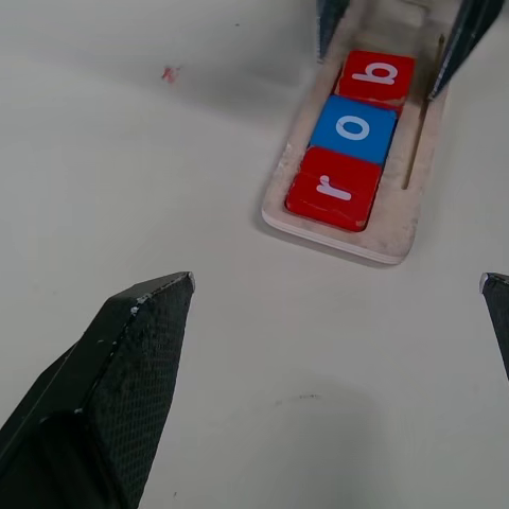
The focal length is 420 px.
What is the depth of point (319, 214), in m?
0.154
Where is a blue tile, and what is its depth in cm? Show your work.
Location: (356, 129)
Opposite edges: (319, 119), (391, 139)
Apparent size = √((391 - 319)² + (139 - 119)²) = 75 px
Real size ≈ 3.0 cm
Distance from the camera = focal length × real size / apparent size = 420 × 3.0 / 75 = 16.8 cm
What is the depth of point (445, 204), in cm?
16.9
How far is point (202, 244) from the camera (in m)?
0.150
